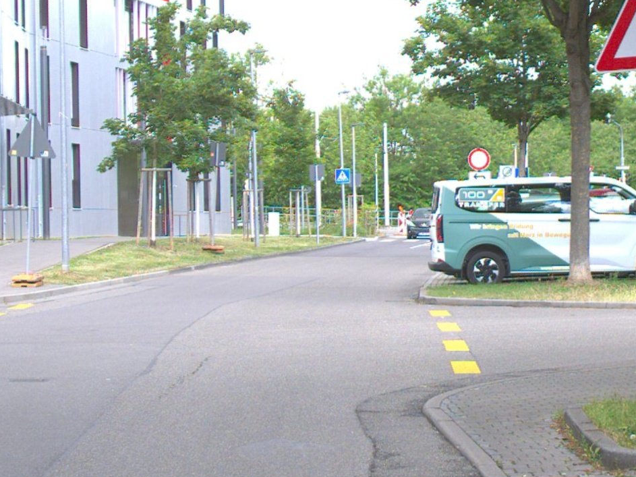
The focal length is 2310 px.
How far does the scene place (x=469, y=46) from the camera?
6360 cm

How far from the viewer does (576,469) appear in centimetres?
1346

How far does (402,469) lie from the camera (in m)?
13.7

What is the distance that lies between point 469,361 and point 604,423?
765cm

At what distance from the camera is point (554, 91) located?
62117 mm

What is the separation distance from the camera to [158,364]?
22.6 m

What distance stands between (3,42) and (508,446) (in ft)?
164

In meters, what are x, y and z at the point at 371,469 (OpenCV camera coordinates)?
(0.32, 1.36, 13.69)

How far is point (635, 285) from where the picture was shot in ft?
119

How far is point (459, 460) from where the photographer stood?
1420 centimetres

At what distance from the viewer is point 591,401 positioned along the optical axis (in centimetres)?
1756

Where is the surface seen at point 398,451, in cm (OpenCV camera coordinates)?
(51, 135, 1476)

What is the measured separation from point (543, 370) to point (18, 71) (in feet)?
151

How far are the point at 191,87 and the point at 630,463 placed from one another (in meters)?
43.7

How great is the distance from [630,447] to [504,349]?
10.8 meters

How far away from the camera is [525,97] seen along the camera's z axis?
61.3 metres

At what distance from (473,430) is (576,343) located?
375 inches

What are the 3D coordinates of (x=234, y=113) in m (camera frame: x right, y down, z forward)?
(-2.09, -3.11, 57.77)
